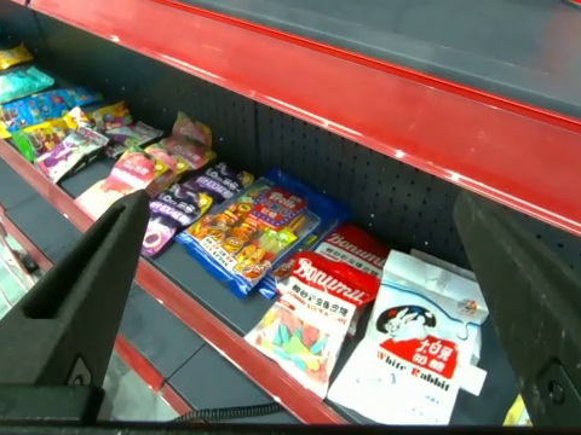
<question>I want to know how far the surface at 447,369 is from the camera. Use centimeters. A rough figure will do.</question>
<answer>Roughly 47cm</answer>
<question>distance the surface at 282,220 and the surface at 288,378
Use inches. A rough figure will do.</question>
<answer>Roughly 10in</answer>
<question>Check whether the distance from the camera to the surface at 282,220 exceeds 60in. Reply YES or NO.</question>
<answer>NO</answer>
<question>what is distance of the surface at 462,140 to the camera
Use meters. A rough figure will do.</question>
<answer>Roughly 0.18m</answer>
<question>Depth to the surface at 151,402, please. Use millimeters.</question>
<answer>Roughly 887mm</answer>
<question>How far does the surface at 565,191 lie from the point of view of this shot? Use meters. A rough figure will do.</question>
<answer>Roughly 0.17m</answer>
